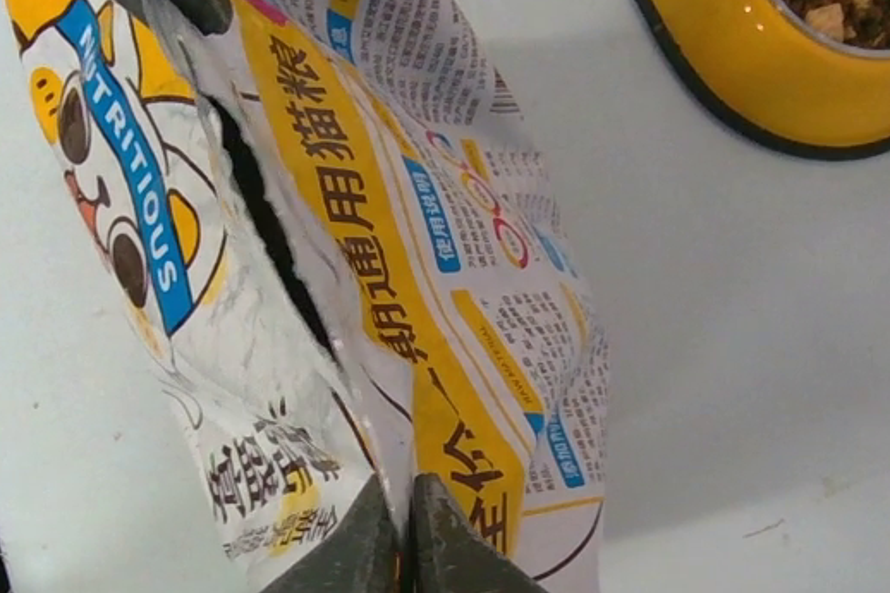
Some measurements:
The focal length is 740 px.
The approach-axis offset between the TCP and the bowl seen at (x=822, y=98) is 31 cm.
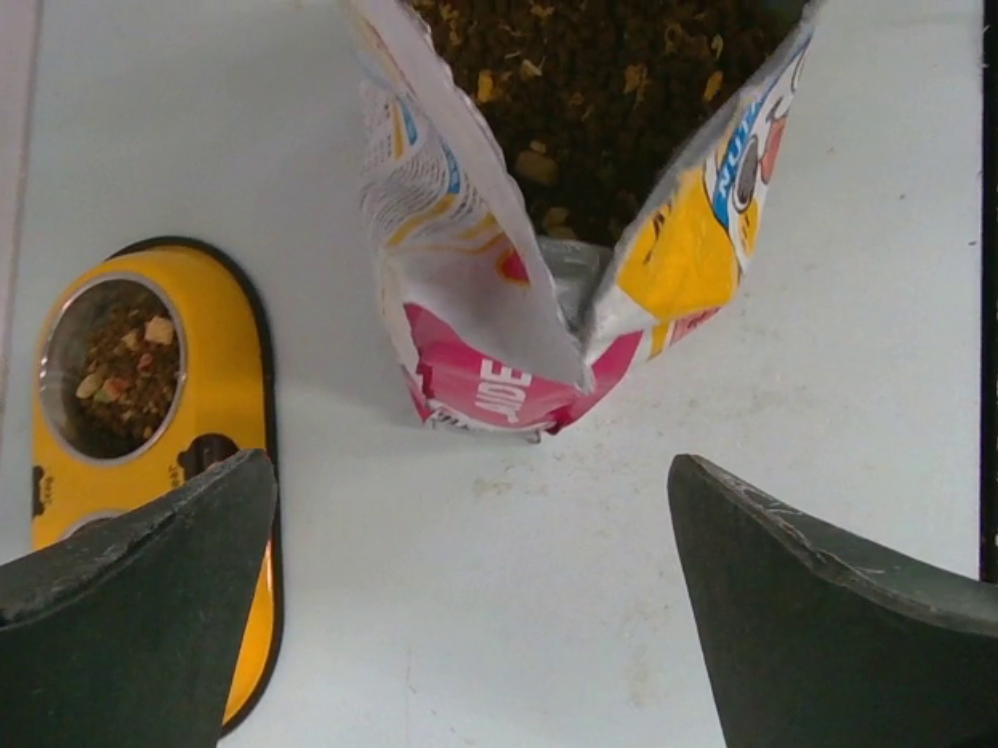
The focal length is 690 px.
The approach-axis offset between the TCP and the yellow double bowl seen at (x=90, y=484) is 17 cm.
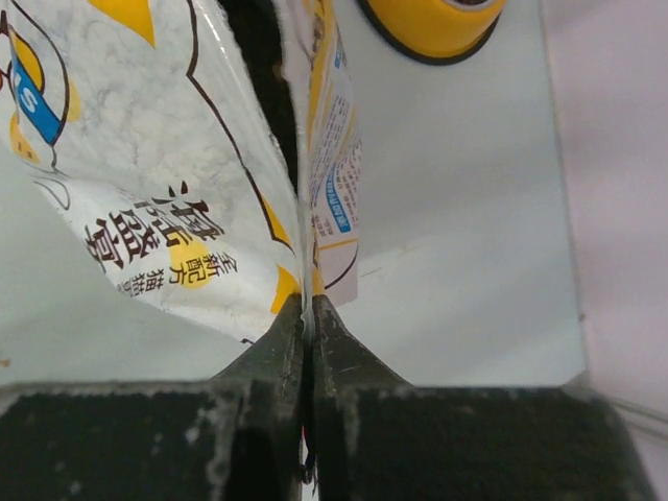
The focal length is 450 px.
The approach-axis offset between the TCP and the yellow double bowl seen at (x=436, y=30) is 36 cm.
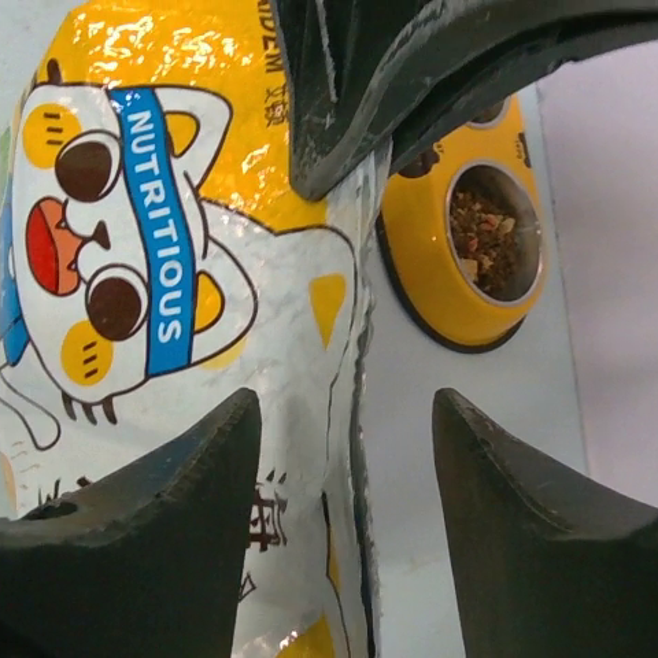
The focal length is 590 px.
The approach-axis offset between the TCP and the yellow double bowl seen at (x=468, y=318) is 26 cm.
